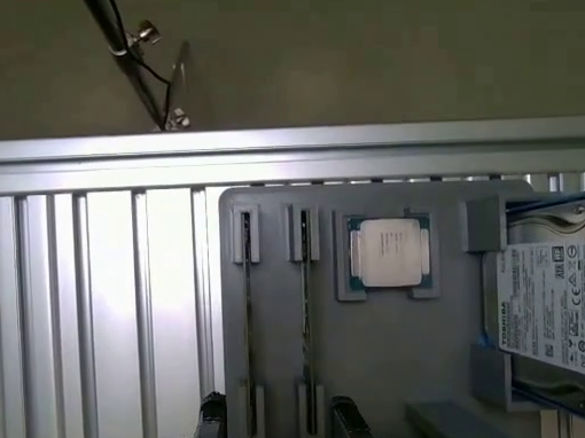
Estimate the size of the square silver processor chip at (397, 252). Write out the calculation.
Real size ≈ 4.9 cm
Opposite edges: (351, 254), (429, 251)
Apparent size = √((429 − 351)² + (254 − 251)²) = 78 px
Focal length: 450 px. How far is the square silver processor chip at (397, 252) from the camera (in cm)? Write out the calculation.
Depth = focal length × real size / apparent size = 450 × 4.9 / 78 = 28.3 cm
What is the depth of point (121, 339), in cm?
29.7
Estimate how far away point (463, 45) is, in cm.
112.2
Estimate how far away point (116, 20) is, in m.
0.398
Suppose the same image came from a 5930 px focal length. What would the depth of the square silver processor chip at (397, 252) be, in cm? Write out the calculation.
Depth = focal length × real size / apparent size = 5930 × 4.9 / 78 = 372.5 cm
